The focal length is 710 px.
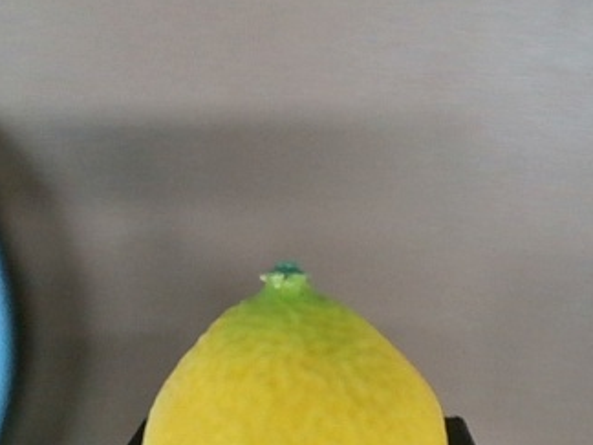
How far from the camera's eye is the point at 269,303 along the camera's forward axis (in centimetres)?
14.1

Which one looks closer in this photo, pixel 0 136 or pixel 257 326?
pixel 257 326

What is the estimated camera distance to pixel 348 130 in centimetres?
24.1

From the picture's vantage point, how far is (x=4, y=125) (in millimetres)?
259

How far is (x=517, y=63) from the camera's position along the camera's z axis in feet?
0.752

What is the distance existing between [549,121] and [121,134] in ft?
0.485

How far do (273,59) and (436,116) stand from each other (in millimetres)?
59

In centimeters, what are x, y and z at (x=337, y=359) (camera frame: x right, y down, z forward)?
(0.7, 2.4, 12.5)

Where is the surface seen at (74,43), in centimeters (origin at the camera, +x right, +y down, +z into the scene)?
(-7.7, -6.3, 25.0)

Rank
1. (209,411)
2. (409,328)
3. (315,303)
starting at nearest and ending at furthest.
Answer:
(209,411), (315,303), (409,328)

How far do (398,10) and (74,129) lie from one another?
0.396 ft

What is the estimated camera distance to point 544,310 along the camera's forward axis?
24.2 centimetres

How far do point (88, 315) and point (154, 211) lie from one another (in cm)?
4.7

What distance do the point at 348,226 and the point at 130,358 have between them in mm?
94

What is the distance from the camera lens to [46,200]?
261 mm

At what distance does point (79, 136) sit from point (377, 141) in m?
0.105

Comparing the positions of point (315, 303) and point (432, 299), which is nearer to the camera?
point (315, 303)

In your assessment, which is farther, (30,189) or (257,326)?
(30,189)

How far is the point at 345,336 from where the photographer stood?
0.131m

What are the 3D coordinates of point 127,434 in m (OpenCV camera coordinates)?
(-0.062, 0.079, 0.273)

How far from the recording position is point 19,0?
250mm

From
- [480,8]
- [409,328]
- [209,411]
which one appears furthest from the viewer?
[409,328]

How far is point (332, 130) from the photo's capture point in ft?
0.795
